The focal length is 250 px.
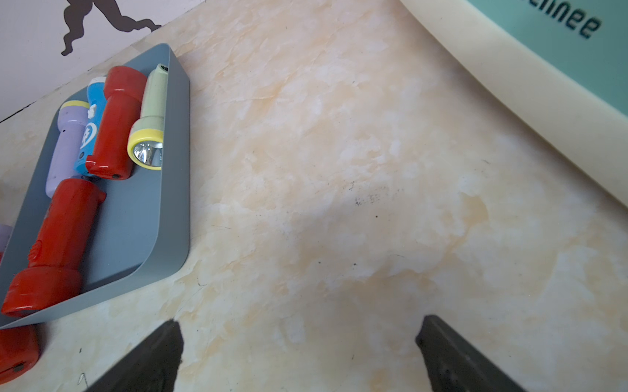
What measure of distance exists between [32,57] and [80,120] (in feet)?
1.002

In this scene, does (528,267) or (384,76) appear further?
(384,76)

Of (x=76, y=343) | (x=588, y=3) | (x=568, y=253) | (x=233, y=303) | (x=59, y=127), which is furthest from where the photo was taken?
(x=59, y=127)

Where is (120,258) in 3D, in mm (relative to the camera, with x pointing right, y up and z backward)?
(-191, -58, -236)

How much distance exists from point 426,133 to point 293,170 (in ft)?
0.360

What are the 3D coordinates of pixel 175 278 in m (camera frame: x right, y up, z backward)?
(-0.121, -0.067, -0.210)

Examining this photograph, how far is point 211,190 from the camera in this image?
237 millimetres

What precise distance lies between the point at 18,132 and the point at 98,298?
492 mm

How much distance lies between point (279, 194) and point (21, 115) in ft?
2.106

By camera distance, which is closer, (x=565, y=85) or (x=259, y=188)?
(x=565, y=85)

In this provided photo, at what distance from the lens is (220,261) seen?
20.4cm

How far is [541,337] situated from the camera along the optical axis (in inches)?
5.24

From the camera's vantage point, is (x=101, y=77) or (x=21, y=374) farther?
(x=101, y=77)

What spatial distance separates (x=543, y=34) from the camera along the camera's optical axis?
0.130m

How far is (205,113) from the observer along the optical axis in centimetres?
28.6

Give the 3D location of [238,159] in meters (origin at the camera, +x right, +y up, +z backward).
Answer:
(-0.076, 0.034, -0.242)

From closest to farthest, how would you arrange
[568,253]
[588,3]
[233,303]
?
[588,3], [568,253], [233,303]

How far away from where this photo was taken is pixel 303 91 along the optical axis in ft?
0.822

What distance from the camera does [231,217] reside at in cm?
21.8

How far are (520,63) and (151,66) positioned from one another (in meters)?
0.373

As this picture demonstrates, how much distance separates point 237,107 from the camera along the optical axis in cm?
27.1

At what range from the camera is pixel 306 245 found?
0.619 feet

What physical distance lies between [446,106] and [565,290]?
0.131m
